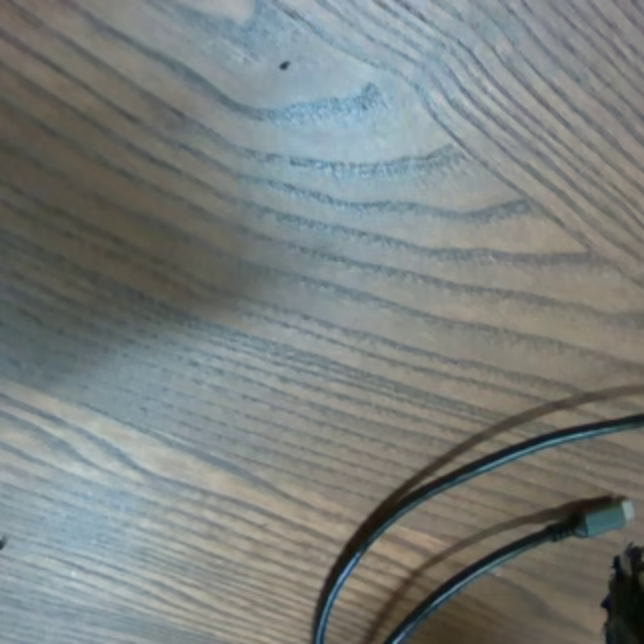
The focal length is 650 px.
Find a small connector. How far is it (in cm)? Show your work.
Pixel: (609, 517)
Endpoints: (575, 527), (632, 508)
Span in pixels = sqrt((632 - 575)**2 + (527 - 508)**2) = 60 px
True span ~ 2.6 cm
Depth = focal length * true span / span in pixels = 650 * 2.6 / 60 = 28.2 cm
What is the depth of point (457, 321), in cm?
21.3
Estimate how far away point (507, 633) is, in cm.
29.2
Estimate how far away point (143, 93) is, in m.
0.16
